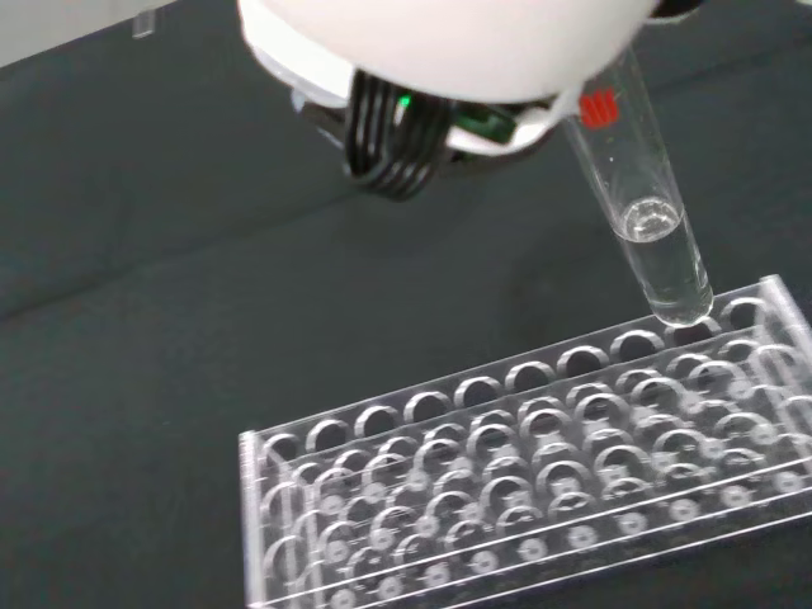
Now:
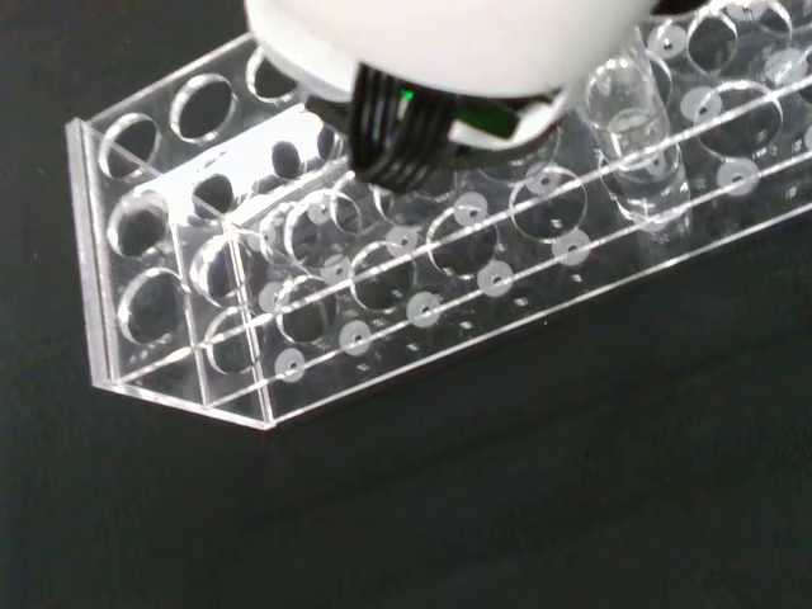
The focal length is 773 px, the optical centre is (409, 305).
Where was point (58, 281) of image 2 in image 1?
[173, 508]
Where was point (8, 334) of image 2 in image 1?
[128, 542]
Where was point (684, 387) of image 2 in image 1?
out of view
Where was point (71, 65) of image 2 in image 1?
[202, 350]
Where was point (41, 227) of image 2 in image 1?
[164, 465]
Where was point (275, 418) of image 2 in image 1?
out of view
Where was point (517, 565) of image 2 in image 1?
out of view
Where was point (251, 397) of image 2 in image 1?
out of view
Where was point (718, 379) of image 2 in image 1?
out of view
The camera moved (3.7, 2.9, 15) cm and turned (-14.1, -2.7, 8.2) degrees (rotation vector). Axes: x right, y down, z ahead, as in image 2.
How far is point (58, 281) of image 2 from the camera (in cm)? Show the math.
In image 1: (173, 508)
Lens distortion: small
Without the rotation = (173, 508) rotated by (14.1, 2.7, -8.2) degrees = (237, 340)
Shift in x = 237 - 58 = 179 px
Pixels from centre = 237 - 409 = -172 px
Depth = (focal length · move right - pixels from centre · move ahead) / shift = (773 · 3.7 - (-172) · 15) / 179 = (2860.1 - (-2580)) / 179 = 5440.1 / 179 = 30.4 cm
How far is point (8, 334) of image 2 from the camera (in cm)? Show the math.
In image 1: (128, 542)
Lens distortion: small
Without the rotation = (128, 542) rotated by (14.1, 2.7, -8.2) degrees = (202, 376)
Shift in x = 202 - 8 = 194 px
Pixels from centre = 202 - 409 = -207 px
Depth = (focal length · move right - pixels from centre · move ahead) / shift = (773 · 3.7 - (-207) · 15) / 194 = (2860.1 - (-3105)) / 194 = 5965.1 / 194 = 30.7 cm
